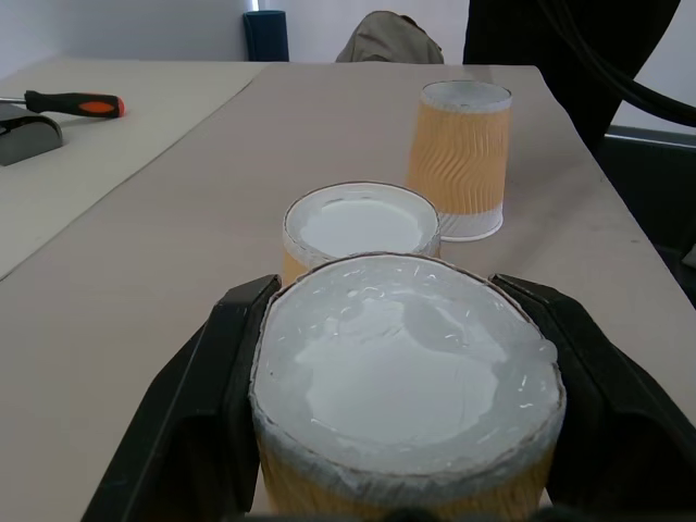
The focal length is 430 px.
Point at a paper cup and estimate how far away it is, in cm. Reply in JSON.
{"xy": [458, 165], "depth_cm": 24.8}
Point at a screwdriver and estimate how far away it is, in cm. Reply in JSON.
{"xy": [81, 103], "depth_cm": 45.6}
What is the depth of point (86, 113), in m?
0.462
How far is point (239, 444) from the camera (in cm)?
6.1
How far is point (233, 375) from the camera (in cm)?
6.2
